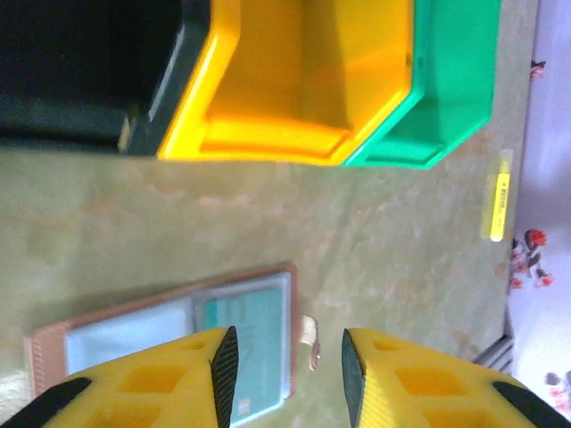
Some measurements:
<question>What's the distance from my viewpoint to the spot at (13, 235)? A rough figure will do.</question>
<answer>about 15 centimetres</answer>
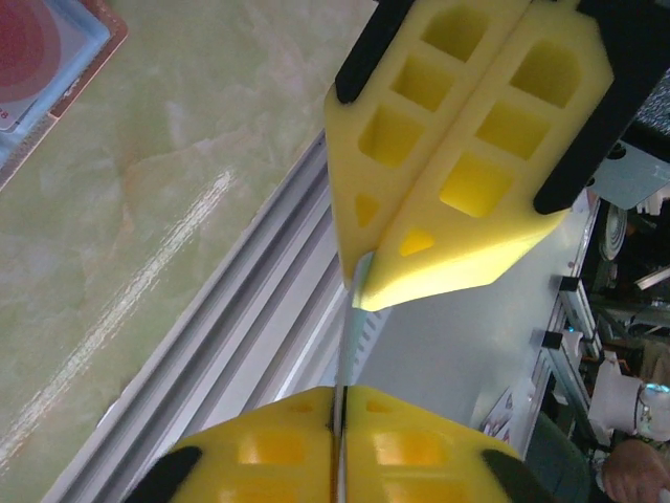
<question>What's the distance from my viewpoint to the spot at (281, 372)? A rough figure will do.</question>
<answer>about 29 centimetres</answer>
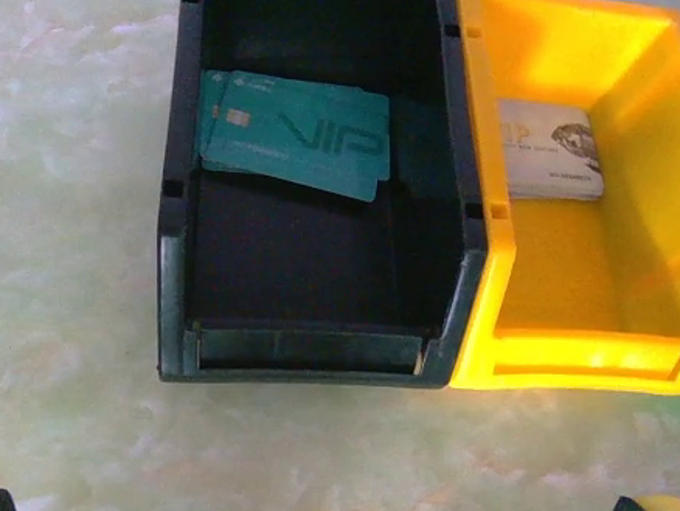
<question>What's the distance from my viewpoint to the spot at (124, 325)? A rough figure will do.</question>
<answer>about 27 centimetres</answer>
